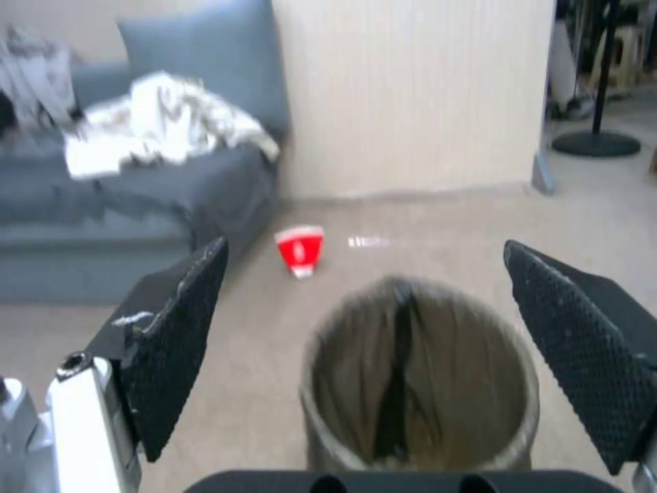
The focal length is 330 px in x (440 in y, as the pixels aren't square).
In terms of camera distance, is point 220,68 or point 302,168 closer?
point 220,68

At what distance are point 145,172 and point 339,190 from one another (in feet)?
2.77

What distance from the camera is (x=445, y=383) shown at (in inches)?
18.87

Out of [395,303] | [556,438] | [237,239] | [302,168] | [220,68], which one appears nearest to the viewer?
[395,303]

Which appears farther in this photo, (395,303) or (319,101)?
(319,101)

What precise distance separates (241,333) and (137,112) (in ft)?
2.41

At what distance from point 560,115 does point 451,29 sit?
5.126 feet

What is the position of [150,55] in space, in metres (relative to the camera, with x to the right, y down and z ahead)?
(-0.724, -0.586, 1.354)

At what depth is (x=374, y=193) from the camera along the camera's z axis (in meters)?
1.60

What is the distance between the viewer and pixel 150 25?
1.33 meters

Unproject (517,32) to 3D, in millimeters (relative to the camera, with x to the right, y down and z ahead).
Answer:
(760, -653, 1349)

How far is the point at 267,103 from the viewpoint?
4.616 ft

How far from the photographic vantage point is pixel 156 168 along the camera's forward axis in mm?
1064

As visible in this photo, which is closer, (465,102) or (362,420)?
(362,420)

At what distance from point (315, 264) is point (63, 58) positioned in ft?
4.42

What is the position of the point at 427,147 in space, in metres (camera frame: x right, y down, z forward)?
(0.442, -0.341, 1.511)

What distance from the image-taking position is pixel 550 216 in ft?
4.05

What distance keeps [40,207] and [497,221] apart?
4.862ft

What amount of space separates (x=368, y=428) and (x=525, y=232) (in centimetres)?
93.8

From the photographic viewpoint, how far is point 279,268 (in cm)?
114.7

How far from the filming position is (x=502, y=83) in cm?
140.7

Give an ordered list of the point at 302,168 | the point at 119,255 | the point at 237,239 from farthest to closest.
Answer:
the point at 302,168
the point at 237,239
the point at 119,255

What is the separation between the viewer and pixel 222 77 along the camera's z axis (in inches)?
53.22
